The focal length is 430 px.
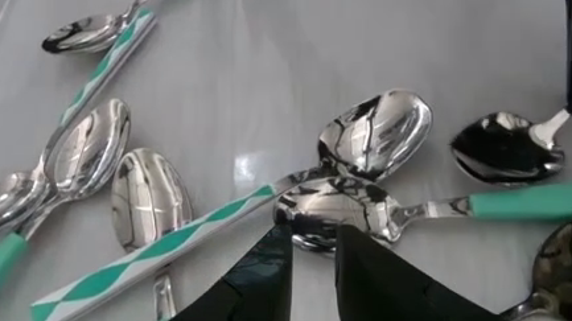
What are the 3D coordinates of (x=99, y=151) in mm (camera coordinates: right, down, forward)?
(-96, -5, 216)

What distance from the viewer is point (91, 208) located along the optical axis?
0.717 ft

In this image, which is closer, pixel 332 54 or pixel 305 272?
pixel 305 272

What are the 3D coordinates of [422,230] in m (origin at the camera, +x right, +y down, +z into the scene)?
(0.061, 0.032, 0.195)

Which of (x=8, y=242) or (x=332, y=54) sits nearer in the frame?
(x=8, y=242)

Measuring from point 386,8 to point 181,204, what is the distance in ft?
0.583

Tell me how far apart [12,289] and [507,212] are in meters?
0.231

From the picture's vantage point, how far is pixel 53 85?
27.1 cm

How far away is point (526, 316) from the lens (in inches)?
6.65

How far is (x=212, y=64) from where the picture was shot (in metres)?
0.265

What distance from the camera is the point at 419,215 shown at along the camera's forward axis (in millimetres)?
193

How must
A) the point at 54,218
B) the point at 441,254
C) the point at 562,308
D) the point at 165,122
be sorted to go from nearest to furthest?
1. the point at 562,308
2. the point at 441,254
3. the point at 54,218
4. the point at 165,122

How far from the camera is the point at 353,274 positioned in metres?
0.086

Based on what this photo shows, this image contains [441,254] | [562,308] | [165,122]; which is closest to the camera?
[562,308]

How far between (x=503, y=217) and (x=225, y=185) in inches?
5.10

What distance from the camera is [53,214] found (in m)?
0.219

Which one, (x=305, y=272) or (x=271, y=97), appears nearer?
(x=305, y=272)

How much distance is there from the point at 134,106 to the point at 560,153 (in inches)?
8.81

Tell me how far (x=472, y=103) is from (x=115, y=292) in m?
0.199

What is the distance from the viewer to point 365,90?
0.241 meters

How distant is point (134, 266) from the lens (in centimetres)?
18.7

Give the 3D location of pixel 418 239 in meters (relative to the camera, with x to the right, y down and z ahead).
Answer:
(0.059, 0.036, 0.193)

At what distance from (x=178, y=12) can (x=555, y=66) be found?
0.762ft
